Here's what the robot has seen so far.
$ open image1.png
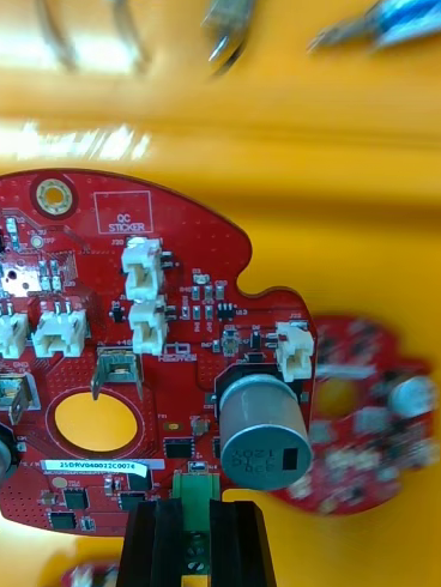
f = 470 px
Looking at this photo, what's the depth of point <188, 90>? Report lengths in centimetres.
18.5

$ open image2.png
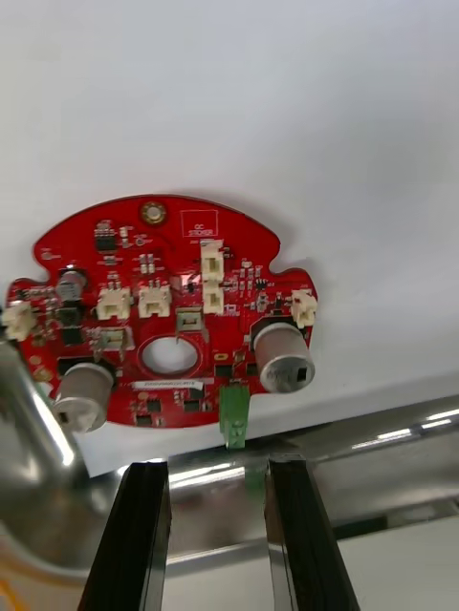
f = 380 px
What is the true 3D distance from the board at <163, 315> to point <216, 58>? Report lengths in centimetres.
7.0

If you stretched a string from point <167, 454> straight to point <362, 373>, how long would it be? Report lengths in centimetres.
8.5

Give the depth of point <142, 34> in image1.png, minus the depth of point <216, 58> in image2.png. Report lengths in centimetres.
8.4

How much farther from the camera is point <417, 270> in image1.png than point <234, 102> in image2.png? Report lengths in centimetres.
10.4

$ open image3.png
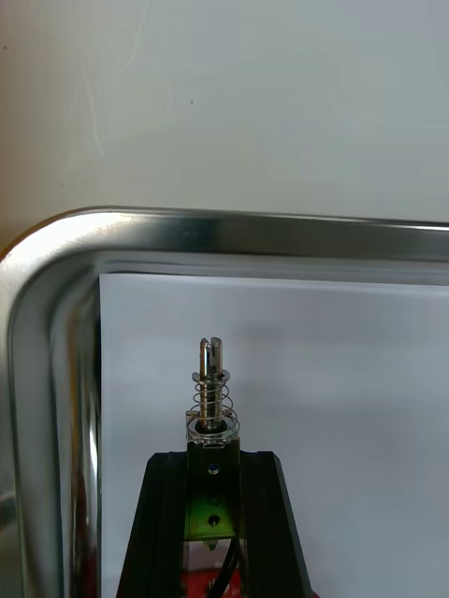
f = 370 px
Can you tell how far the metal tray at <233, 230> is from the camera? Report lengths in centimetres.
10.2

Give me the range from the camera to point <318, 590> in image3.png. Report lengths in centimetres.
15.8

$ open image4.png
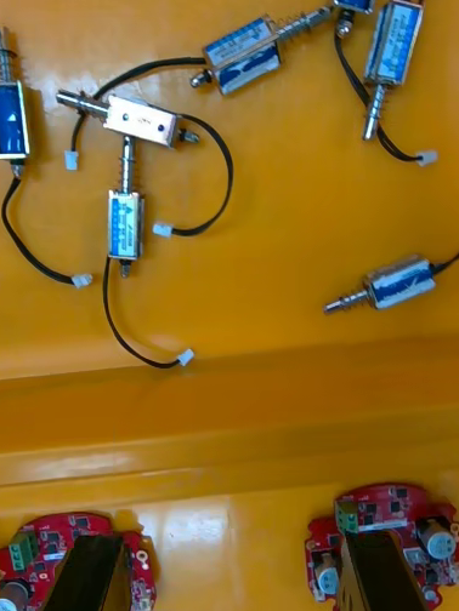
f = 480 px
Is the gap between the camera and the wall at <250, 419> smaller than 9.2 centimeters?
No

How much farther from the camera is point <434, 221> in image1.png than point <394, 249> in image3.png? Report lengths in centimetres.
9.3

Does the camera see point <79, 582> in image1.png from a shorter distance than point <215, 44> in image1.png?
No

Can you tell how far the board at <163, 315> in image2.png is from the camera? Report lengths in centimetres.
10.8

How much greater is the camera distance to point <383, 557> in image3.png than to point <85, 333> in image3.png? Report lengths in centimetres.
3.2

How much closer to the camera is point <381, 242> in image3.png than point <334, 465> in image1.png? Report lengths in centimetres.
10.3

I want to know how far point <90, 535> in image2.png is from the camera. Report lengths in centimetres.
14.0

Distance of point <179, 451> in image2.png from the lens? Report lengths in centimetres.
15.4

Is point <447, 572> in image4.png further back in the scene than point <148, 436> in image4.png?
Yes

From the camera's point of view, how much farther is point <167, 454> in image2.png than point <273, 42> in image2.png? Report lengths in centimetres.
5.8

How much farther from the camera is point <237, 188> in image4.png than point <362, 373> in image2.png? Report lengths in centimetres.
8.0

